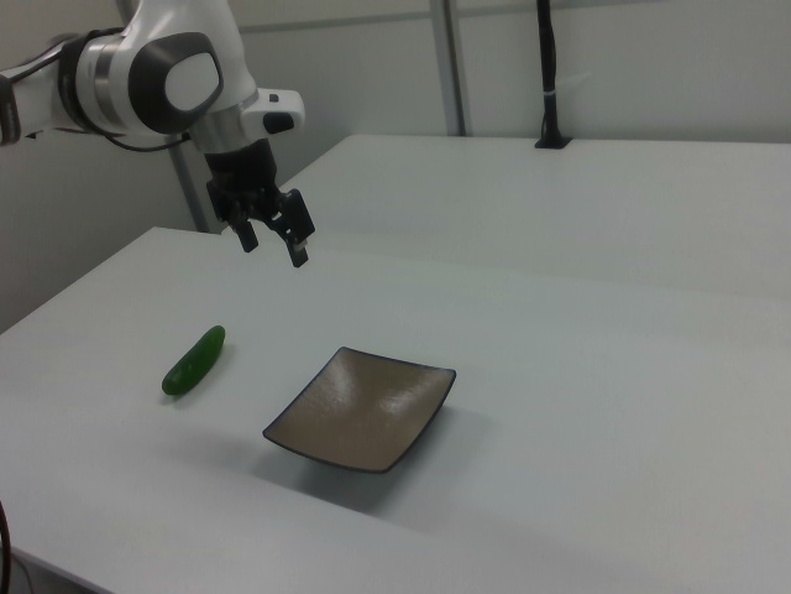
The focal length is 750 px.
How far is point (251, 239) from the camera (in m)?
0.98
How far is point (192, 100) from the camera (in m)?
0.73
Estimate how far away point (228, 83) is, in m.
0.79
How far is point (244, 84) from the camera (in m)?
0.81
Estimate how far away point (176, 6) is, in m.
0.73
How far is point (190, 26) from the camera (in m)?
0.74
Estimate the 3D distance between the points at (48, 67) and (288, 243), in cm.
31.4
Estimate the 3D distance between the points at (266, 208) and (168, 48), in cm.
23.1
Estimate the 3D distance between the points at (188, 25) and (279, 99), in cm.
13.5
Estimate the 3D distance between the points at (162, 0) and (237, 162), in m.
0.19
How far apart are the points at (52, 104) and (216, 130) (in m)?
0.16
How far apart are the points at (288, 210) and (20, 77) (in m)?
0.30
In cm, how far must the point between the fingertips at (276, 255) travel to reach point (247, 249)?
4.5
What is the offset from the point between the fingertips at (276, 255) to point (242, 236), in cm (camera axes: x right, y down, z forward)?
-4.4, -2.4, 0.6
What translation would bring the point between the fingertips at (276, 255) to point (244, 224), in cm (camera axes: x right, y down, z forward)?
-4.2, -4.0, 0.4
